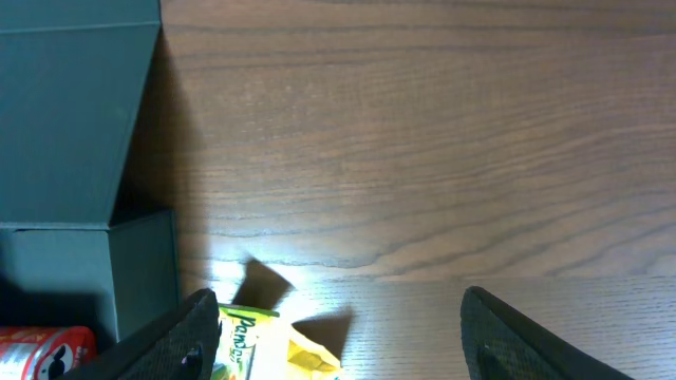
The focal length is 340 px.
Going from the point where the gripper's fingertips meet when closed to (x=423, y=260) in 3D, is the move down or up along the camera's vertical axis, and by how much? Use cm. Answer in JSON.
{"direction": "down", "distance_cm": 2.9}

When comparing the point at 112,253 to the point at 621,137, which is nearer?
the point at 112,253

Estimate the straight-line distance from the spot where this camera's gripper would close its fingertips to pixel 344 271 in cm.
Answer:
22.0

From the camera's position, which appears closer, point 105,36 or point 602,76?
point 602,76

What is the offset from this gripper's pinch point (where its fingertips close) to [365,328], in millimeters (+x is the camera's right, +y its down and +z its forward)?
(29, 95, 221)

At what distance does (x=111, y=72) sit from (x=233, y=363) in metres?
0.269

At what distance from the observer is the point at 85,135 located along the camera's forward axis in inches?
10.53

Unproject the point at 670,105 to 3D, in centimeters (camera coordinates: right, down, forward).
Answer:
(26.2, -6.5, 26.6)

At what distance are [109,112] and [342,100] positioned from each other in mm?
189

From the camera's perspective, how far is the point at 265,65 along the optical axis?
0.295 metres

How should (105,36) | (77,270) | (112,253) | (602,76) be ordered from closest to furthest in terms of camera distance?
(112,253) < (602,76) < (105,36) < (77,270)

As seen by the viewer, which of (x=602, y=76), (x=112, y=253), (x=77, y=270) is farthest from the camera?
(x=77, y=270)

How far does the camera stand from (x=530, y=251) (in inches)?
11.47

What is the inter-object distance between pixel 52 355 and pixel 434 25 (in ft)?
1.412

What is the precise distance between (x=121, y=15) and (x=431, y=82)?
10.91 inches

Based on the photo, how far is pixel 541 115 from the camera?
0.277m

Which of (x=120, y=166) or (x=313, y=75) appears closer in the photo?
(x=120, y=166)

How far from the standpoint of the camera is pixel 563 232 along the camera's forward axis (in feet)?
0.940

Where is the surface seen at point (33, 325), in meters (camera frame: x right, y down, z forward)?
(-0.311, 0.142, 0.351)

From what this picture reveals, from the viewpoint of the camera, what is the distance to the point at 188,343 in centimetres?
7.9

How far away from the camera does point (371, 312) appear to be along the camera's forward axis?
31.3cm

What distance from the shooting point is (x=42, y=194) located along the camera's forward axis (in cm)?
25.4

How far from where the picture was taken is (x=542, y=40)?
27.0cm

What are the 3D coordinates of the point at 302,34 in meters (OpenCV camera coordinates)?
(-0.027, -0.130, 0.288)

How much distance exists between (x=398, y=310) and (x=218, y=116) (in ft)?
0.782

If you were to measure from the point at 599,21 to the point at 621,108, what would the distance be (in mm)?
70

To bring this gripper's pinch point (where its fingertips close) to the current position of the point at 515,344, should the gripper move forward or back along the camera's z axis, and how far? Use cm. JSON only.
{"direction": "back", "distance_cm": 3.1}
